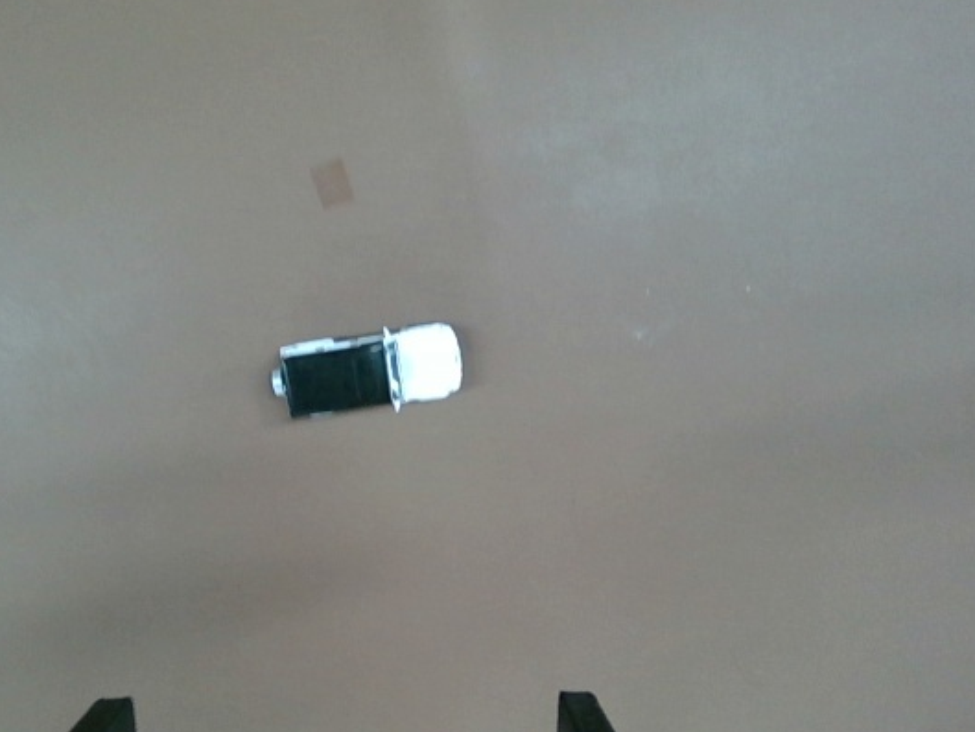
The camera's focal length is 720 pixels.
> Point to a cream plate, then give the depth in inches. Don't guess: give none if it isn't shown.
none
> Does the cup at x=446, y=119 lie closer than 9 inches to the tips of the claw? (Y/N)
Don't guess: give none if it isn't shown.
none
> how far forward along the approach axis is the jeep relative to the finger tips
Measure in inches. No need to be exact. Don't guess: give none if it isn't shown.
~13 inches
